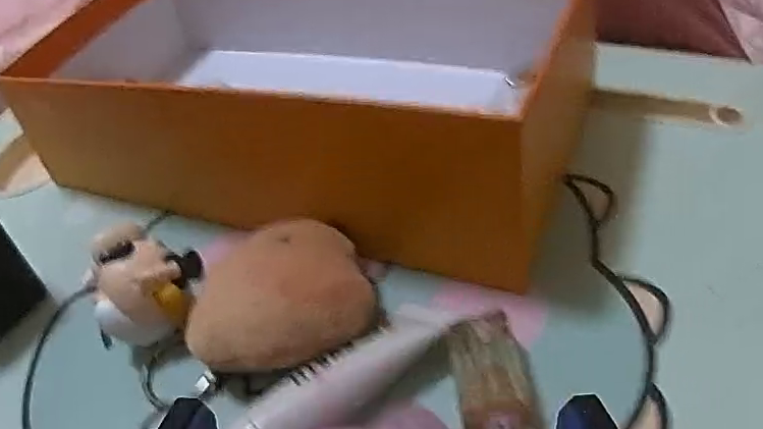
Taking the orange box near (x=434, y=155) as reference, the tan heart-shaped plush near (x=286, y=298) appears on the left side in the photo.
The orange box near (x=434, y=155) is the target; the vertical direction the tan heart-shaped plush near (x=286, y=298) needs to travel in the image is up.
